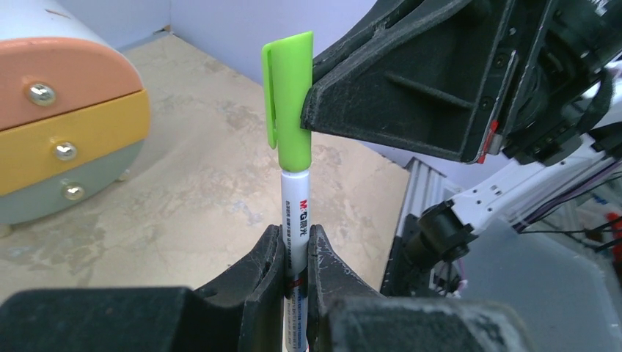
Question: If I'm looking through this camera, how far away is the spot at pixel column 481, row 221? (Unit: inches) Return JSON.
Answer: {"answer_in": 18.3}

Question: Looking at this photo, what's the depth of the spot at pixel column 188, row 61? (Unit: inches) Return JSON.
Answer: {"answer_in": 29.5}

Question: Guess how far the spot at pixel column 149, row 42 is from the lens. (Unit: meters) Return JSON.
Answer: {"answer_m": 0.743}

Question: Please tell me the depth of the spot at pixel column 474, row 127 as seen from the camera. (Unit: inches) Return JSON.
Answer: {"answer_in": 5.3}

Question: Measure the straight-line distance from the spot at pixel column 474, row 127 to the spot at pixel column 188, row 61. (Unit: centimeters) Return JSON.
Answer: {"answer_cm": 76.5}

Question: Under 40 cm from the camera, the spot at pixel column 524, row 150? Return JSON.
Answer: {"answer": true}

